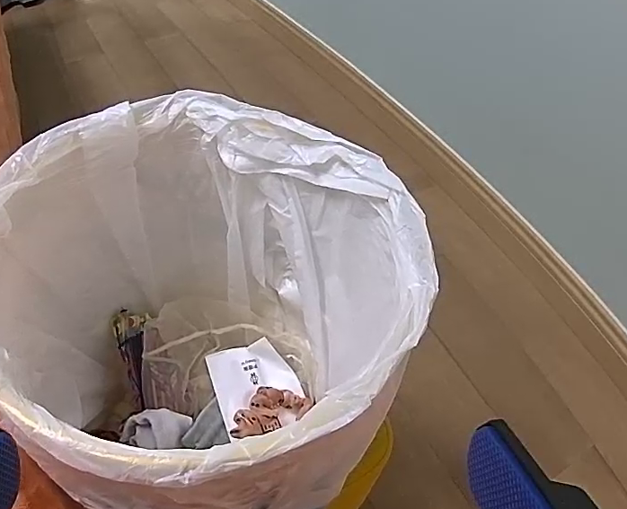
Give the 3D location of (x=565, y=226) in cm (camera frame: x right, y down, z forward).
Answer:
(43.8, -5.1, 89.7)

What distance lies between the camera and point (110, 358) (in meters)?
0.422

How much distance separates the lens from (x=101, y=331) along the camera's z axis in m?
0.413

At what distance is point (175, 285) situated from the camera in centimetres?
43.5

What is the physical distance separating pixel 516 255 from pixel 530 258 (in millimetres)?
31

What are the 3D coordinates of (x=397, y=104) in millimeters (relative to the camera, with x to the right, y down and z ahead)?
(190, -331, 1197)

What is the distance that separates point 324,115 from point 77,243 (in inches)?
38.63

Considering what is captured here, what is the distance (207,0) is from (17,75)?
2.283 ft

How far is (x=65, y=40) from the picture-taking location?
1517mm

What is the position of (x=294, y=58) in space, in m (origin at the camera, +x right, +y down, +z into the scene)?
(-0.043, -0.530, 1.447)

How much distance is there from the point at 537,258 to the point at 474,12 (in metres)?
0.449

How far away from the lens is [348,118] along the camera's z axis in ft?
4.152

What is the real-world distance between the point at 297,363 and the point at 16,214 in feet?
0.783

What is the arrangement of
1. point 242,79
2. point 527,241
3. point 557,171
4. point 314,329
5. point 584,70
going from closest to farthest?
point 314,329, point 584,70, point 557,171, point 527,241, point 242,79

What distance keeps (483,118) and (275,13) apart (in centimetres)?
80.7

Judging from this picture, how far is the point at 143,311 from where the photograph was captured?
436 millimetres

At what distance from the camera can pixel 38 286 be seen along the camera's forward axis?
0.330 metres

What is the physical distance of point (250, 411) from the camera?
39.4cm

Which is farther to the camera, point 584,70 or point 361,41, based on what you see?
point 361,41

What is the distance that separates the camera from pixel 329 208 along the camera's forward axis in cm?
34.7

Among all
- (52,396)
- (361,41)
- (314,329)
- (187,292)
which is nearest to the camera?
(52,396)

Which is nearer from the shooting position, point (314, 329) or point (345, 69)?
point (314, 329)

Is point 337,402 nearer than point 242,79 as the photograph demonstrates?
Yes
